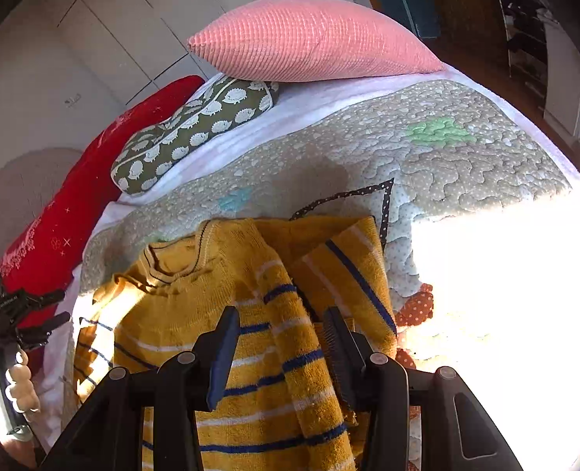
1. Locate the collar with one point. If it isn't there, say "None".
(176, 254)
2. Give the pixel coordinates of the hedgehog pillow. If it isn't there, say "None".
(195, 133)
